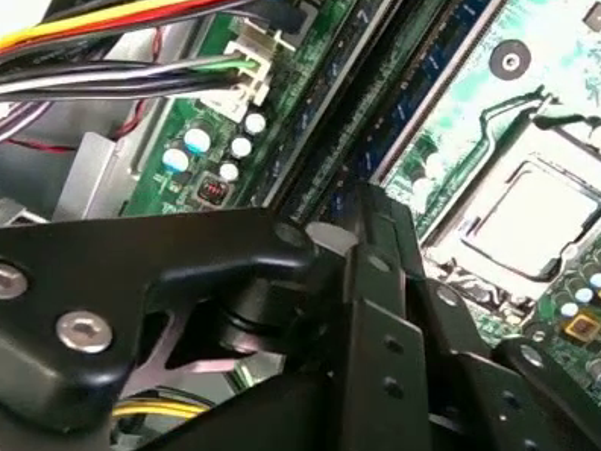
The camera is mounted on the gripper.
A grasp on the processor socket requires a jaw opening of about 56 millimetres.
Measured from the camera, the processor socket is 193 millimetres away.
